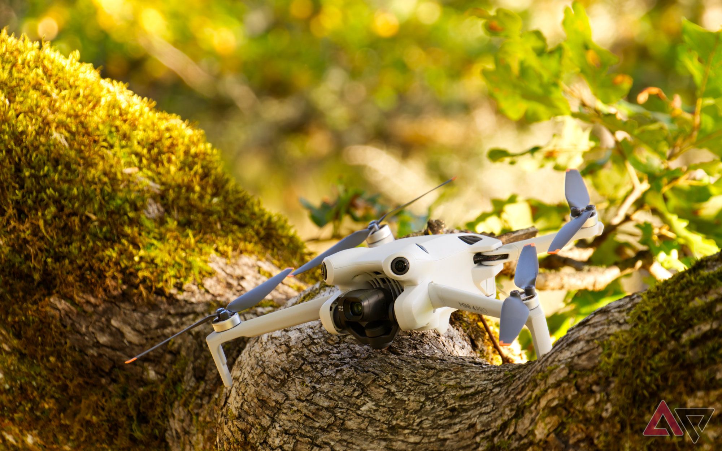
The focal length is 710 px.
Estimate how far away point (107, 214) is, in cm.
59.8
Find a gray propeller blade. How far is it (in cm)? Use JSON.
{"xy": [358, 235], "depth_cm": 52.9}
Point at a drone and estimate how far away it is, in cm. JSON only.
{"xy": [410, 285], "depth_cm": 45.3}
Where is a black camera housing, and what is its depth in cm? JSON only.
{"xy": [367, 316], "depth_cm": 45.3}
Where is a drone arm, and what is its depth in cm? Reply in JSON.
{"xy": [260, 329], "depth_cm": 49.2}
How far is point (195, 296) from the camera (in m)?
0.602
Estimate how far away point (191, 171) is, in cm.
64.7
